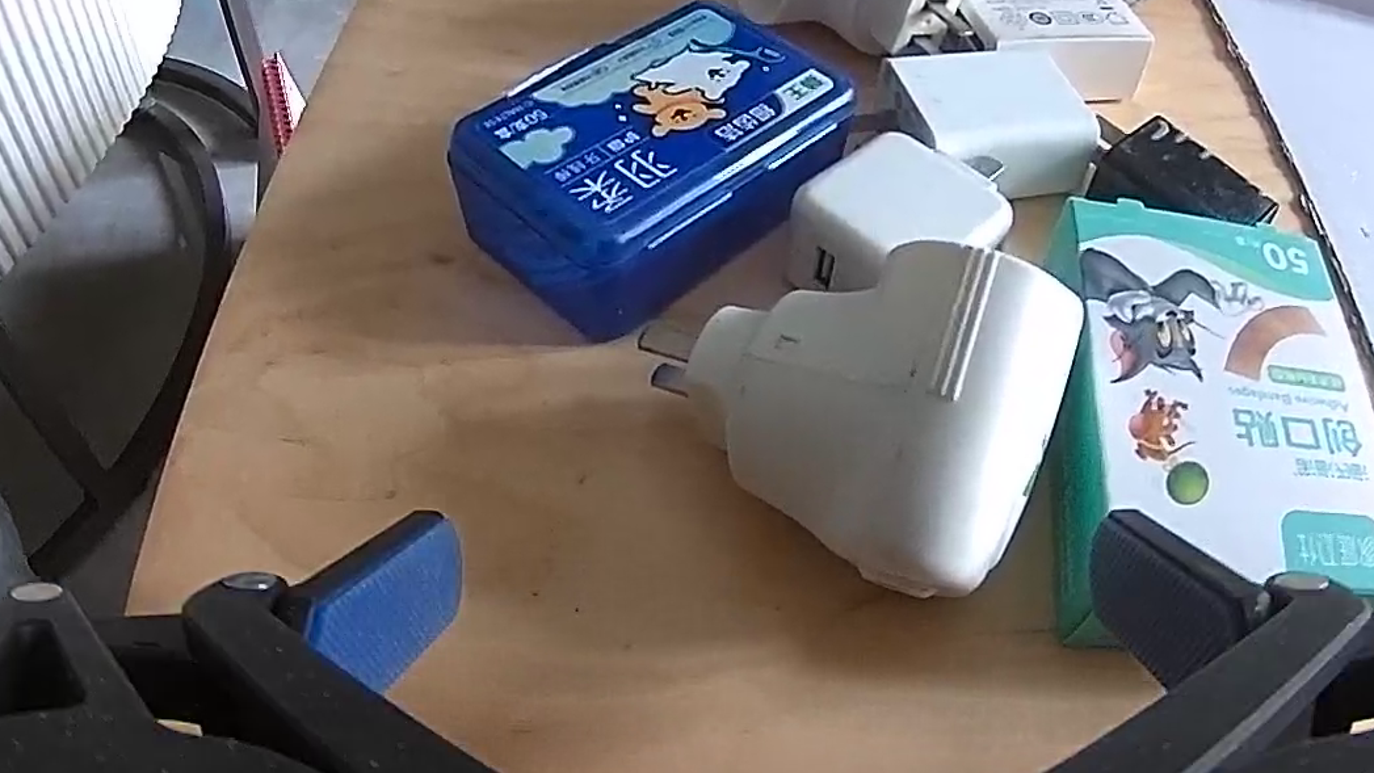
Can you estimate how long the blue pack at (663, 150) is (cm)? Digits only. 8.7
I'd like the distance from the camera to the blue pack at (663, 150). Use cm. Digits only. 20.8
